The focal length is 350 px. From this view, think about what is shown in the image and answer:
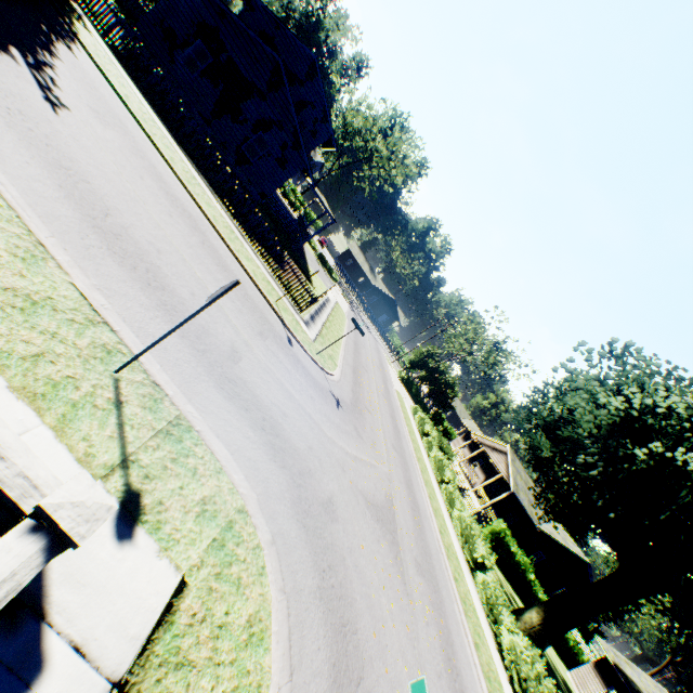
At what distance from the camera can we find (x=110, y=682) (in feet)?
10.0

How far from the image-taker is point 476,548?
19031 mm

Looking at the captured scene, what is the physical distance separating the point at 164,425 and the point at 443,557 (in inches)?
586

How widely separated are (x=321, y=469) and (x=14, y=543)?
7.53 metres

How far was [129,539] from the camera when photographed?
389 centimetres

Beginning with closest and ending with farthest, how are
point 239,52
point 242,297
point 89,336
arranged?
1. point 89,336
2. point 242,297
3. point 239,52

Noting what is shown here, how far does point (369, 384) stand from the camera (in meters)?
24.7

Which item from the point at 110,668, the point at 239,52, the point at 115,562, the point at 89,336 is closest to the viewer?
the point at 110,668

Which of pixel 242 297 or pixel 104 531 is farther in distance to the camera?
pixel 242 297

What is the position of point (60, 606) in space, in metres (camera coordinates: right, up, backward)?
(-2.52, -2.29, -3.04)

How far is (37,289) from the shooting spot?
15.5 feet

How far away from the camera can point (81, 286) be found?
5.48 metres

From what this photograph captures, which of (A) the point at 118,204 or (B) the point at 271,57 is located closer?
(A) the point at 118,204

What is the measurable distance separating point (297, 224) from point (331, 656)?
120 feet

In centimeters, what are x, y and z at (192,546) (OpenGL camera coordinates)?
(-202, -262, -454)

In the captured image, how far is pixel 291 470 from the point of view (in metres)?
8.10

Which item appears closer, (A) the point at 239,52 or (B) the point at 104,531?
(B) the point at 104,531

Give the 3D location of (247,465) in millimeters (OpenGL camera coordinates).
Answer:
(-1924, -2303, -6730)

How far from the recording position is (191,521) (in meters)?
4.75

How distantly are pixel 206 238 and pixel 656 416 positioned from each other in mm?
19989

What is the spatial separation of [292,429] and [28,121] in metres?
8.73

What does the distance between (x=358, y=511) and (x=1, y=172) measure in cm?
1067

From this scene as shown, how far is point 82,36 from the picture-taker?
12805 millimetres
